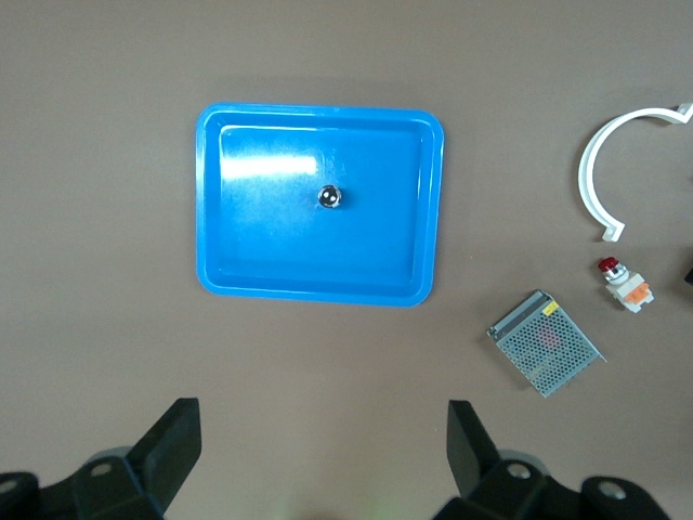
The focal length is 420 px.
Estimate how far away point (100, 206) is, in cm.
61.9
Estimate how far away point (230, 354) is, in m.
0.647
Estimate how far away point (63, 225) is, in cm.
62.6
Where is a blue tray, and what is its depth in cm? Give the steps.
Position in the image: (271, 243)
Opposite edges: (196, 195), (438, 210)
Size in the image = sqrt((438 - 196)^2 + (210 - 195)^2) = 242 px
Real size: about 33.4 cm
Depth = focal length * real size / size in the image = 420 * 33.4 / 242 = 58.0 cm
